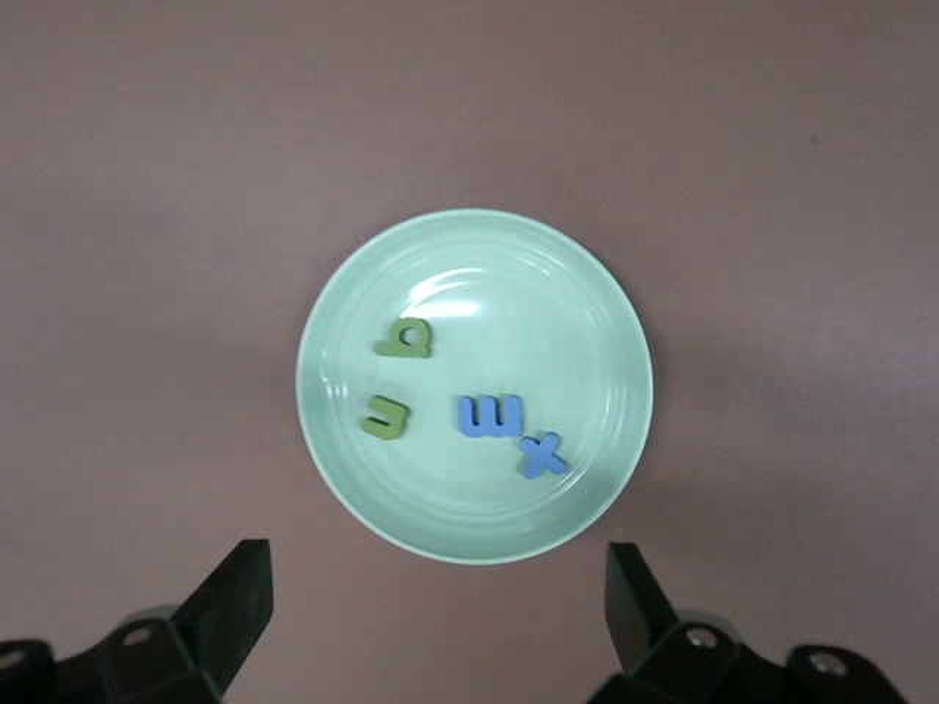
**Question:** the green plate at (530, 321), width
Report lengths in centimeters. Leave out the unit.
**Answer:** 19.9

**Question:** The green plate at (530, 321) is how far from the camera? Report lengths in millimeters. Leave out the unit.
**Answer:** 329

